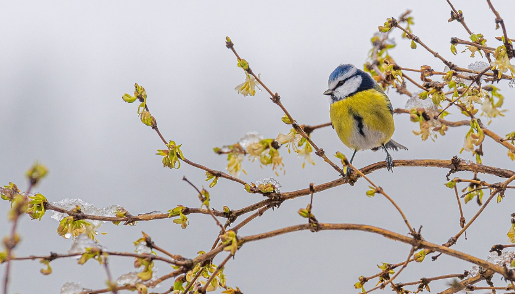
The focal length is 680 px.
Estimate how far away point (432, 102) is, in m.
0.617
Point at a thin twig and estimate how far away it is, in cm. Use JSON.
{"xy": [206, 206], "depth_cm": 54.4}
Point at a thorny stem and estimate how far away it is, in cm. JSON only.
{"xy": [459, 206], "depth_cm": 64.0}
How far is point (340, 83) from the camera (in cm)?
81.6
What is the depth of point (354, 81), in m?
0.816
